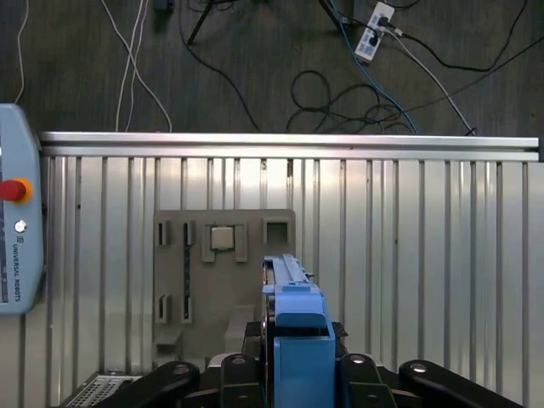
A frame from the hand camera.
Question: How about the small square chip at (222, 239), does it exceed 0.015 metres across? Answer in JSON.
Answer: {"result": true}

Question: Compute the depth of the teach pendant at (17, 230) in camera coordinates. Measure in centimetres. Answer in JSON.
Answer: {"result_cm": 46.5}

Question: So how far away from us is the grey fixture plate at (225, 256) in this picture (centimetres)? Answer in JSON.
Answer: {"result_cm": 49.6}

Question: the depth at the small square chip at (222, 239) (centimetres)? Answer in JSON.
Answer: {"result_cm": 48.8}

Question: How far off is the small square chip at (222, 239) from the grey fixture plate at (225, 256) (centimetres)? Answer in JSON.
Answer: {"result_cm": 2.7}

